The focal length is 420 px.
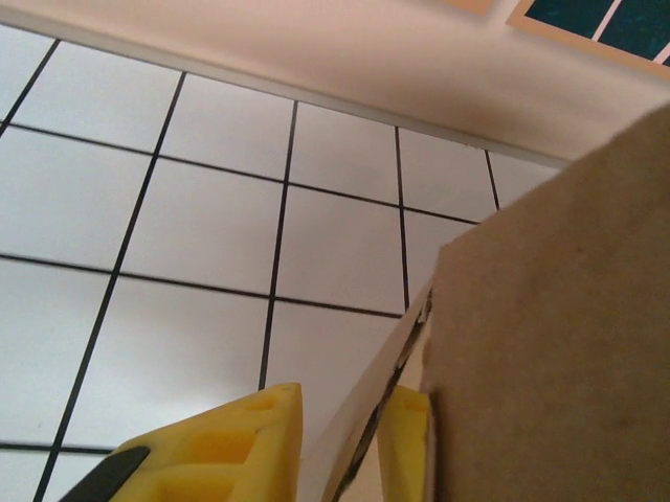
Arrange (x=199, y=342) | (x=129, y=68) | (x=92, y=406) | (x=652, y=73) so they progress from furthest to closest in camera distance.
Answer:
1. (x=652, y=73)
2. (x=129, y=68)
3. (x=199, y=342)
4. (x=92, y=406)

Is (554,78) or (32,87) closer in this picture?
(32,87)

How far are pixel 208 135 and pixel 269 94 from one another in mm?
77

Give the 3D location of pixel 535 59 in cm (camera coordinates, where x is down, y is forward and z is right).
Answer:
(-18.0, 38.0, 18.7)

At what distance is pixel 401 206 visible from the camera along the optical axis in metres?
0.35

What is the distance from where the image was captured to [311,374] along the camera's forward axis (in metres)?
0.26

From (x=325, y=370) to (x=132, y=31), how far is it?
33.5 cm

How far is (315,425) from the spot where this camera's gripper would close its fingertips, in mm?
170

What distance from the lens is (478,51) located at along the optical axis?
1.231 feet

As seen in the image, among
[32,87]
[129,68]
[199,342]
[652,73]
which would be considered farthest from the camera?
[652,73]

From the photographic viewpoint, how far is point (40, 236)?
25.6cm

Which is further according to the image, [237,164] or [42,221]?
[237,164]

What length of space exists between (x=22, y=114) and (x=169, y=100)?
10.2 centimetres

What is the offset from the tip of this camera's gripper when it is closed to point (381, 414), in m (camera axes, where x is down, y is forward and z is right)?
(-0.003, -0.013, 0.008)

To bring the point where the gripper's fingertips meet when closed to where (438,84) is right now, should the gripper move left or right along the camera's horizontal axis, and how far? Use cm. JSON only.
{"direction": "right", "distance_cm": 10.1}

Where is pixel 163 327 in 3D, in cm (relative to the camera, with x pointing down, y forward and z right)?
(4.5, 25.1, -10.3)

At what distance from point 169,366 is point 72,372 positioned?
0.163 feet

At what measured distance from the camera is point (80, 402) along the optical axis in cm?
22.0

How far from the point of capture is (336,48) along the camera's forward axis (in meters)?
0.38

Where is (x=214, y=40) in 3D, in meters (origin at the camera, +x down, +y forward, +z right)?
(-0.193, 0.372, -0.108)

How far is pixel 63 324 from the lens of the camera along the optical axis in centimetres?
23.6

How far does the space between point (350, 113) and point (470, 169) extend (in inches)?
5.08

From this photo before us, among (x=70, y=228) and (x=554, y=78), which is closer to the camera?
(x=70, y=228)

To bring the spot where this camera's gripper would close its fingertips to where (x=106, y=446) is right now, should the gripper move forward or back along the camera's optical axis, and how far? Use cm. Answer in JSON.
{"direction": "forward", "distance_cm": 12.1}

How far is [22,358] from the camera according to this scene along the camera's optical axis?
0.22 m

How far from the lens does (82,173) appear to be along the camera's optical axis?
28.5 cm

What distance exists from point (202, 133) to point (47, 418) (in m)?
0.22
